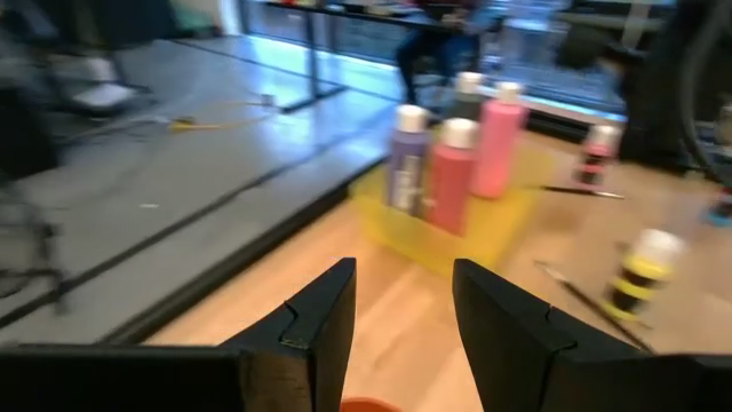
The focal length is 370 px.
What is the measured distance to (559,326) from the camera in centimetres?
6.6

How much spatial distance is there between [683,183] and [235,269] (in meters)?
0.698

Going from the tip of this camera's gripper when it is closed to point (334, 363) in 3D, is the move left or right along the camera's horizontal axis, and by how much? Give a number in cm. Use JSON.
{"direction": "left", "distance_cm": 1.7}

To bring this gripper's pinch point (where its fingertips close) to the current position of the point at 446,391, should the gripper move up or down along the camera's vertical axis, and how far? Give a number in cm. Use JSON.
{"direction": "down", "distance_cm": 13.9}

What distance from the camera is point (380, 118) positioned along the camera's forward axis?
2872 mm

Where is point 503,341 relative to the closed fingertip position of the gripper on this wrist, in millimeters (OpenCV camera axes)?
(17, 7, -36)

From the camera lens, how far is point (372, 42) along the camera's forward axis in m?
3.763

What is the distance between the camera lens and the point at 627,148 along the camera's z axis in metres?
0.350

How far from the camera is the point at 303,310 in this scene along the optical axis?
0.232 ft

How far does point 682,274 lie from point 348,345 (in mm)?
512

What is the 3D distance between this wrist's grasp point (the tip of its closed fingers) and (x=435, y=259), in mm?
320

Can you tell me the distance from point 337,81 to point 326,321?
367.6cm

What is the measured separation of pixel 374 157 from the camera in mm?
2386

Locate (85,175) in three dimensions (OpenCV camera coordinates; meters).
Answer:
(-1.646, -0.196, 2.121)

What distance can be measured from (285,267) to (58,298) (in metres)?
1.466

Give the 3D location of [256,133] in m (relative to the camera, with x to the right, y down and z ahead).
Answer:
(-0.800, -0.541, 2.624)

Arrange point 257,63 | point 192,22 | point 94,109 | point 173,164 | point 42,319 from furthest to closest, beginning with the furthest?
point 192,22, point 257,63, point 94,109, point 173,164, point 42,319

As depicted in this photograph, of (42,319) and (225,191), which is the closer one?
(42,319)

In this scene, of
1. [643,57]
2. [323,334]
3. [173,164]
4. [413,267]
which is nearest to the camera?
[323,334]

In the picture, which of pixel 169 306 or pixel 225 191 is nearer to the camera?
pixel 169 306

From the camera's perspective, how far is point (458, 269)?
10.1 centimetres

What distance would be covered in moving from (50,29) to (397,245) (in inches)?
135.64

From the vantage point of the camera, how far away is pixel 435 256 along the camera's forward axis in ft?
1.371

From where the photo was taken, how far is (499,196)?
1.806 ft

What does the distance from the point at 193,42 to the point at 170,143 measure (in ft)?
9.135

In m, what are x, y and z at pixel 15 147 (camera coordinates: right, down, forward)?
(-1.917, -0.339, 1.986)

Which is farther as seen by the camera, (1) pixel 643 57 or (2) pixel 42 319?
(2) pixel 42 319
